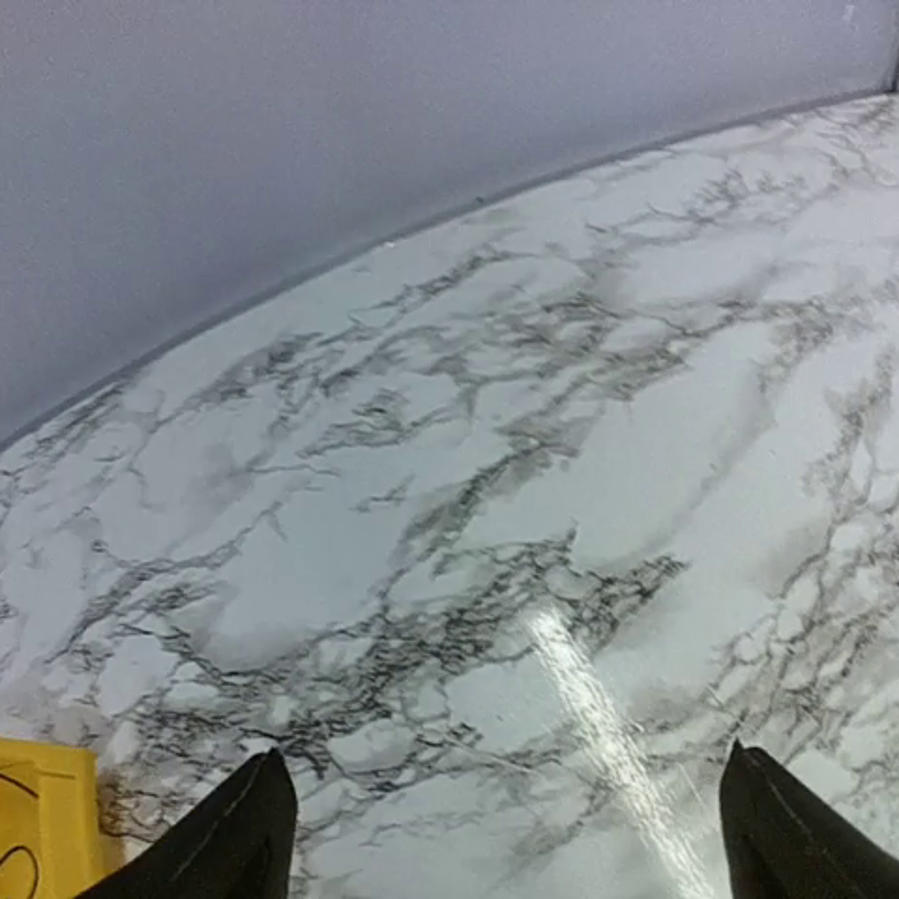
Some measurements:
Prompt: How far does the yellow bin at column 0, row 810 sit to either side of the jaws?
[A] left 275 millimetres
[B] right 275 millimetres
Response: A

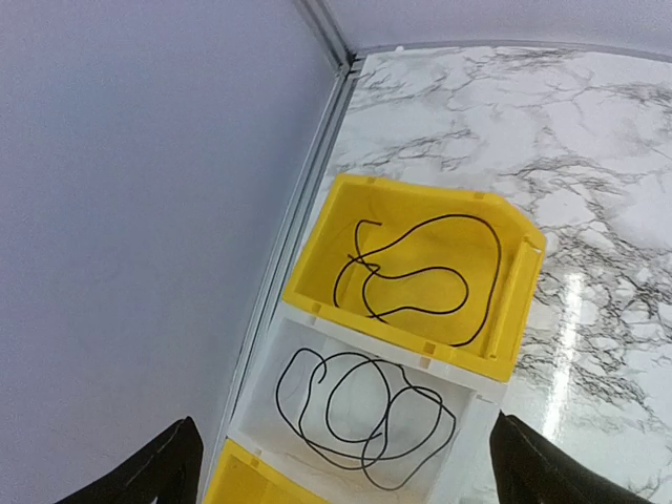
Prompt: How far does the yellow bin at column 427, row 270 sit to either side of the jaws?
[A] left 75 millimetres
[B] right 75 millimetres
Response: B

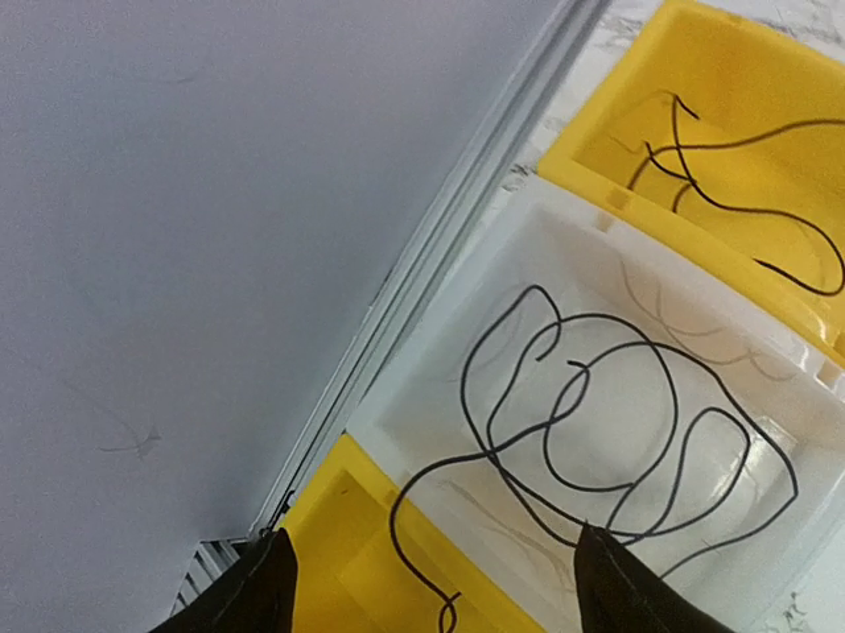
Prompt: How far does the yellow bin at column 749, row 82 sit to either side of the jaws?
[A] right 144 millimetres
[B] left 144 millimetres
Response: A

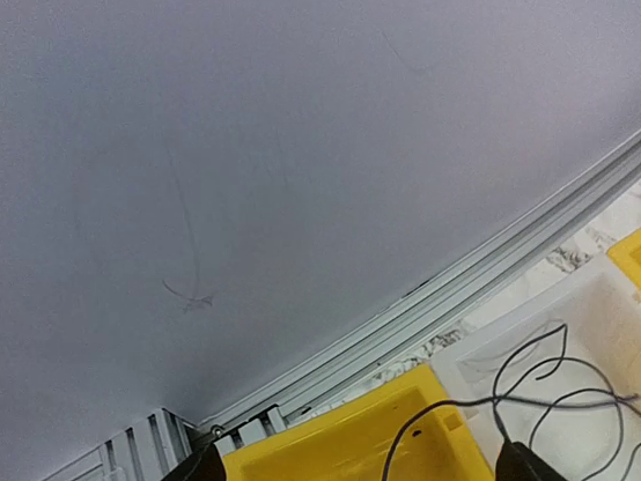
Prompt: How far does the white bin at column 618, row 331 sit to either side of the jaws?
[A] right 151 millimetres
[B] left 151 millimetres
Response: A

